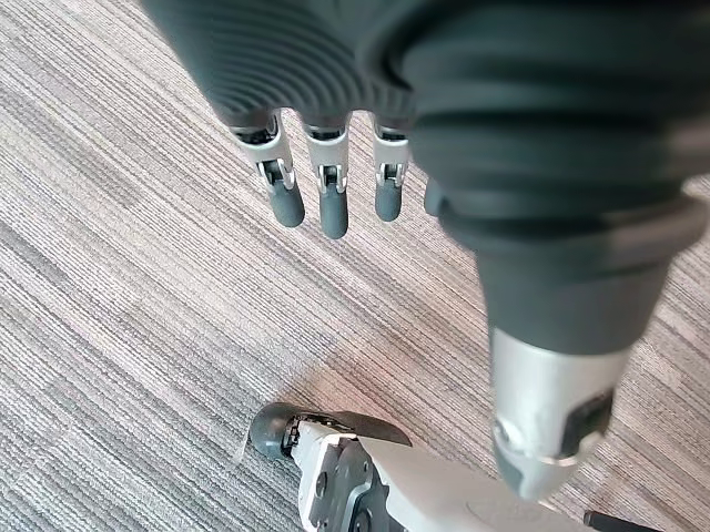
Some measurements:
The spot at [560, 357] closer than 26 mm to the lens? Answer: No.
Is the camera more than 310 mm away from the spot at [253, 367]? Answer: Yes.
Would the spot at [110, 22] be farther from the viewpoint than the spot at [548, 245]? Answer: Yes.
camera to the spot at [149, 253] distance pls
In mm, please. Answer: 447 mm.
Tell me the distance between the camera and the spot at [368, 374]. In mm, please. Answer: 446 mm.
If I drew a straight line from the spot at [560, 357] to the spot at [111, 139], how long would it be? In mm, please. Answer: 594 mm.
